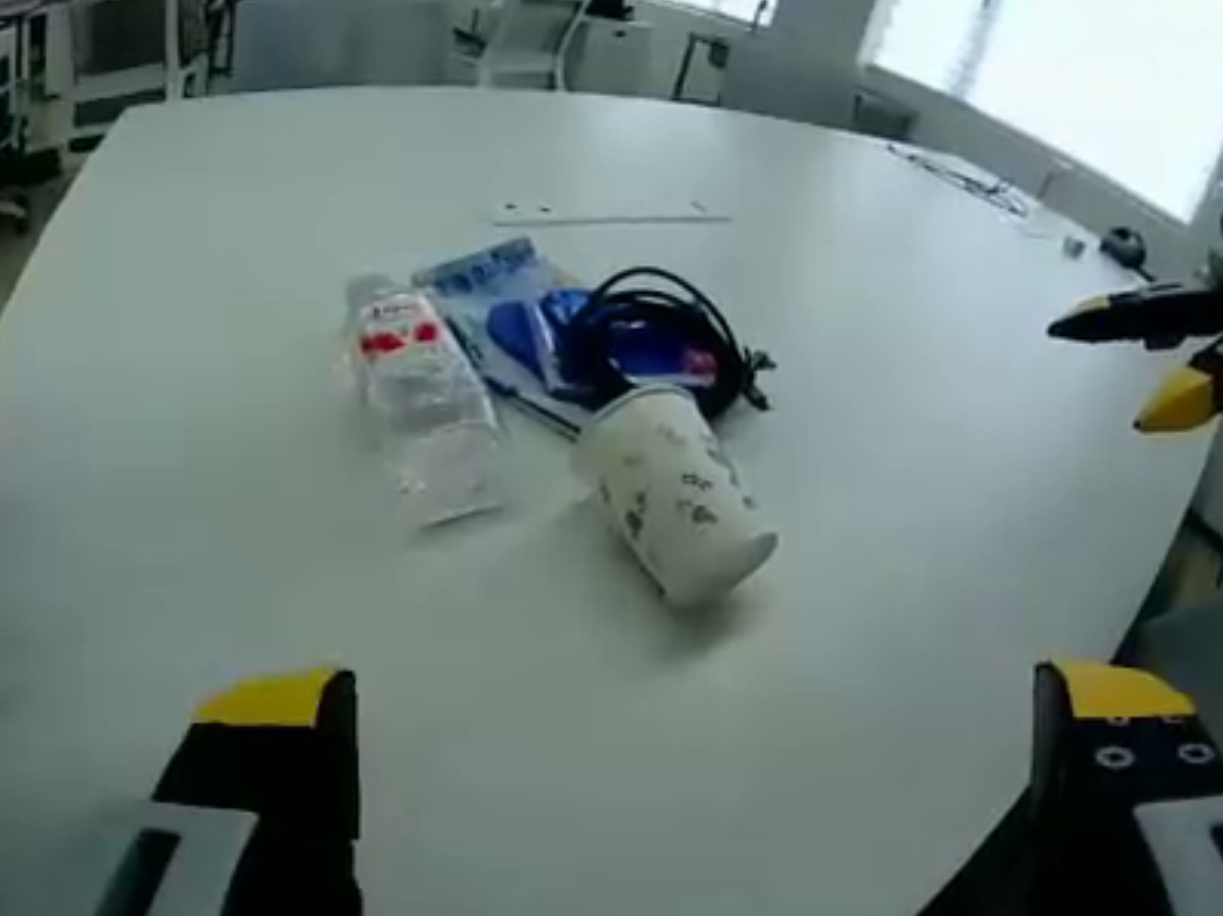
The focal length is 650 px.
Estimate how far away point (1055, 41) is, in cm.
208.1
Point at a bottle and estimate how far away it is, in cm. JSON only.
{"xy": [427, 405], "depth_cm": 28.3}
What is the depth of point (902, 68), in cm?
269.1
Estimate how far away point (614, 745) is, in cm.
21.9
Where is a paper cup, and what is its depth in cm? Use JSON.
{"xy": [660, 473], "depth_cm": 26.8}
